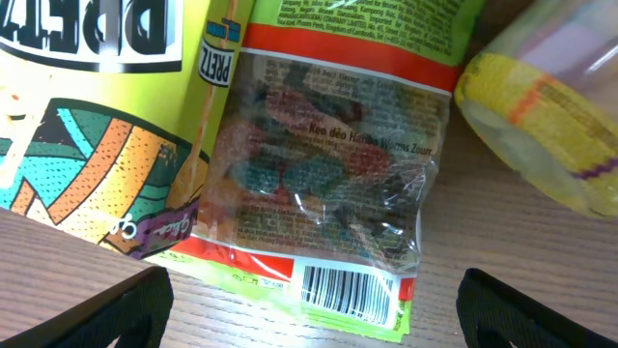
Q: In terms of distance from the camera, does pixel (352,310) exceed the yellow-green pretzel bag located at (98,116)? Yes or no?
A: yes
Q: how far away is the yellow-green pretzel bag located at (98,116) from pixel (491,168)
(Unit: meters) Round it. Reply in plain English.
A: Best guess: 0.13 metres.
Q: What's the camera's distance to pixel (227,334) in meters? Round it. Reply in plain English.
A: Roughly 0.15 metres from the viewpoint.
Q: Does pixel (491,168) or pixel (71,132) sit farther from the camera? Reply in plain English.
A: Pixel (491,168), I'd say.
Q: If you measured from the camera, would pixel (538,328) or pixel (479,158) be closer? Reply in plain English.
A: Pixel (538,328) is nearer the lens.
